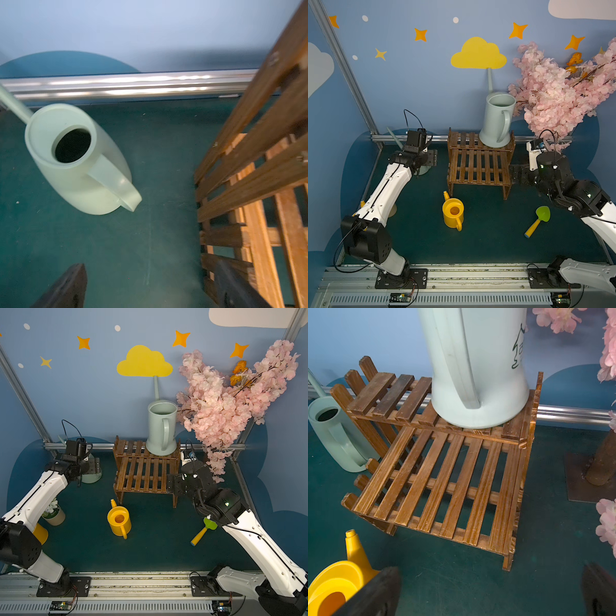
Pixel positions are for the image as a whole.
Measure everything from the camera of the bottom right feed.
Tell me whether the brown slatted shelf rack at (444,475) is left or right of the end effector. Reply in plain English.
Left, judging by the image.
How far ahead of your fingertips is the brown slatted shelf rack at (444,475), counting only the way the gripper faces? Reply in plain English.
Roughly 27.6cm ahead of the tips.
